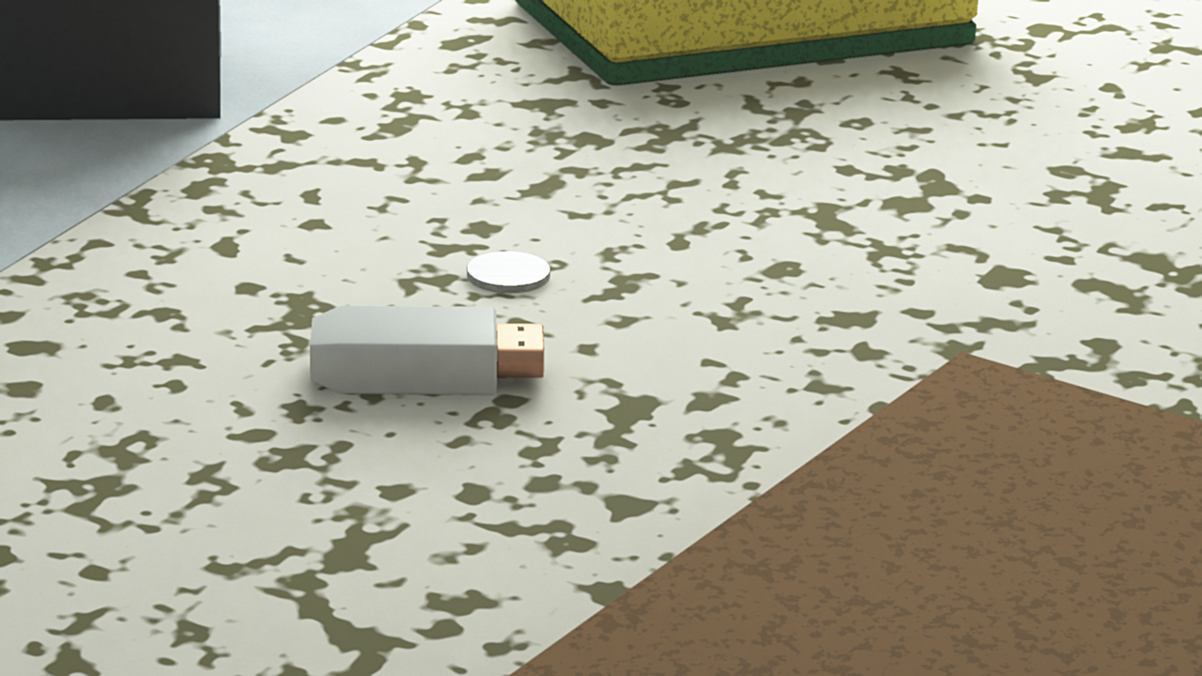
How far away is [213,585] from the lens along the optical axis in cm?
63.6

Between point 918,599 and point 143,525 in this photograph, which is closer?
point 918,599

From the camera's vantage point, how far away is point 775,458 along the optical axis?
2.262 ft

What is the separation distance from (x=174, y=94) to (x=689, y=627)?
30.8cm

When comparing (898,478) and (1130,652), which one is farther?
(898,478)

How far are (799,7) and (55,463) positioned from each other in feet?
0.938

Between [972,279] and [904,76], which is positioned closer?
[972,279]

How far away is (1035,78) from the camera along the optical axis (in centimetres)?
89.3

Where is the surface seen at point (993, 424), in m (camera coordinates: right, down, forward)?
(0.075, 0.017, 0.657)

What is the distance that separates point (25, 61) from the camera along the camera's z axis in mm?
837

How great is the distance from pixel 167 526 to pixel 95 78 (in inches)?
8.42

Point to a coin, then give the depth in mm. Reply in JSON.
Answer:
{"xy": [508, 272], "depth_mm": 764}

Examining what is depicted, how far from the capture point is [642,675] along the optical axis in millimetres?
568

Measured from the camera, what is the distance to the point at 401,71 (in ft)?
2.898

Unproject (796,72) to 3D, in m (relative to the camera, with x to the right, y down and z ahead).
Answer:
(0.051, -0.069, 0.891)

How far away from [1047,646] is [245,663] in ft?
0.466

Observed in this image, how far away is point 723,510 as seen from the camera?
669 mm

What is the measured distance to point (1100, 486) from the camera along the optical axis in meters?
0.635
